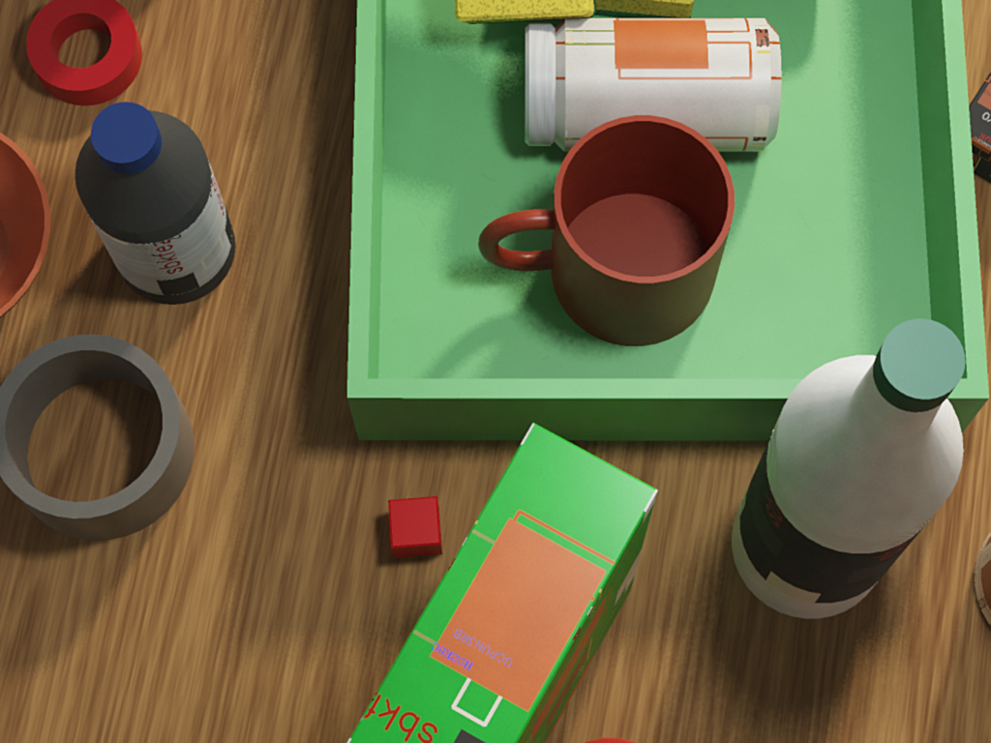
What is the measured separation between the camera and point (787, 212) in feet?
3.510

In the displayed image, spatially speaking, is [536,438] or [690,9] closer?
[536,438]

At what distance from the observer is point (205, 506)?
1.029 m

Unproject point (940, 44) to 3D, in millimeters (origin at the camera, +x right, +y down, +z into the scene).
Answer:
(222, -163, 1030)

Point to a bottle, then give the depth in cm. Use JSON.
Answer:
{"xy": [155, 203], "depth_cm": 95.5}

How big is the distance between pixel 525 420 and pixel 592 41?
0.193 m

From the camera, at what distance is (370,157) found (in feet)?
3.291

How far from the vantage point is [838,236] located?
41.95 inches

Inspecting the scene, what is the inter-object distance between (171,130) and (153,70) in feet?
0.494

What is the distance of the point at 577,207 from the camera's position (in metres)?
1.053

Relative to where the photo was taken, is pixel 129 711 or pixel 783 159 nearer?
pixel 129 711

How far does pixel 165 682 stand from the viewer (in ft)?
3.292

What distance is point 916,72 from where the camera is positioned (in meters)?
1.090

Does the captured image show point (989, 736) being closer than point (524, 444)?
No

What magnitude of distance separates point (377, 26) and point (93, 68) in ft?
0.517

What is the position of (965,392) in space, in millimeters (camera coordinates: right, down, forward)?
(220, 10, 965)

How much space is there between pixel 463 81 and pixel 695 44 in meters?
0.135

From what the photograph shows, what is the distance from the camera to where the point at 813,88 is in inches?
42.93
